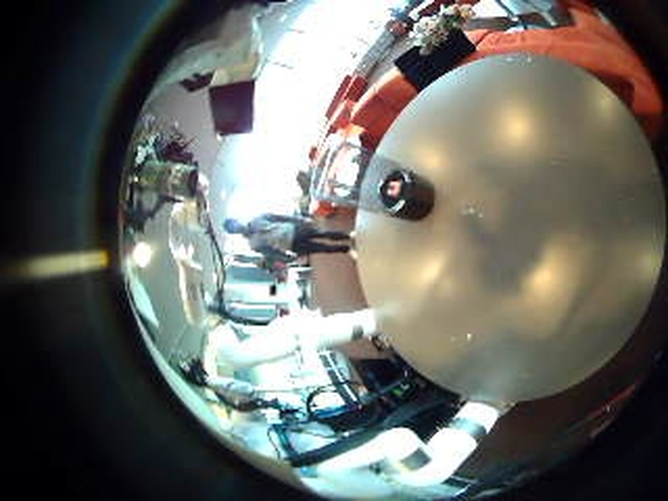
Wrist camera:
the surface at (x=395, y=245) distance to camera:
45 cm
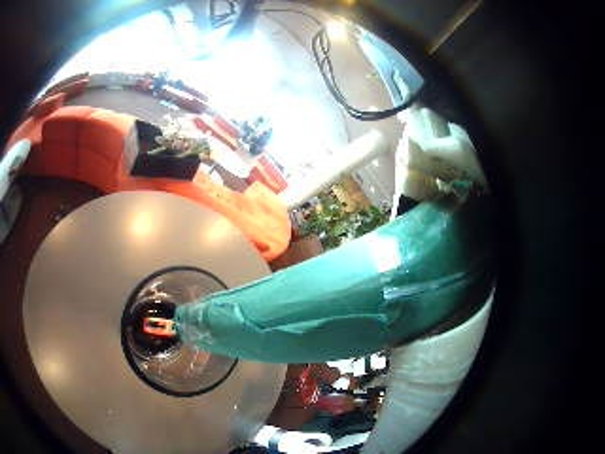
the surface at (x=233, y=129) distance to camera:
266 cm
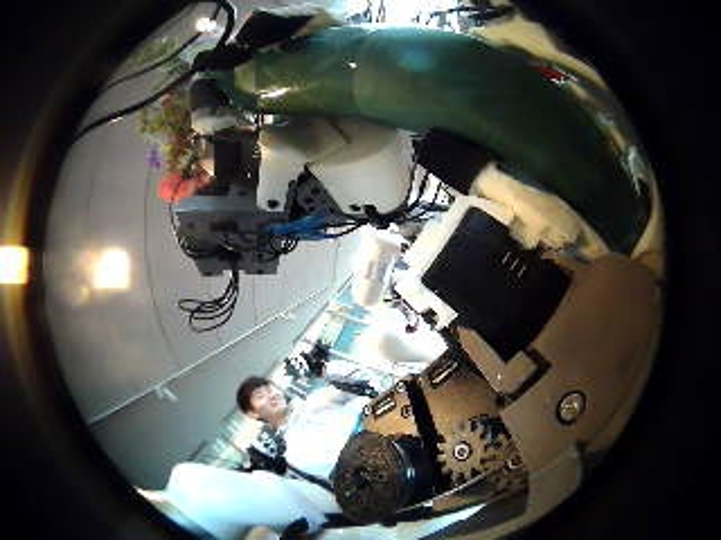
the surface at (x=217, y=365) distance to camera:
132 cm
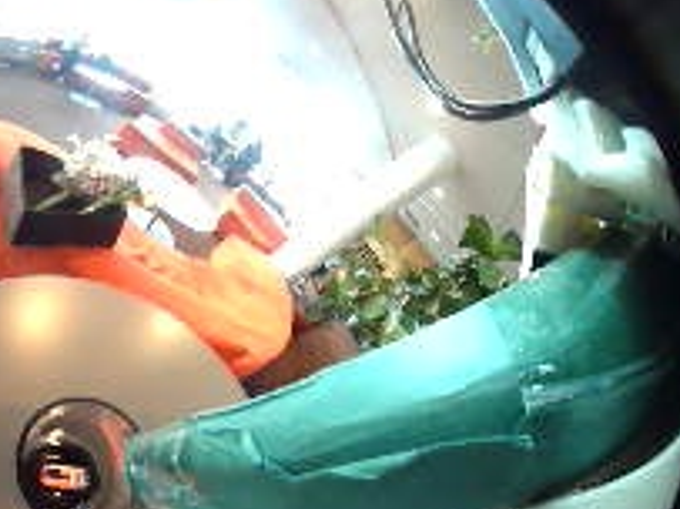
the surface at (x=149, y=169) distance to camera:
165 cm
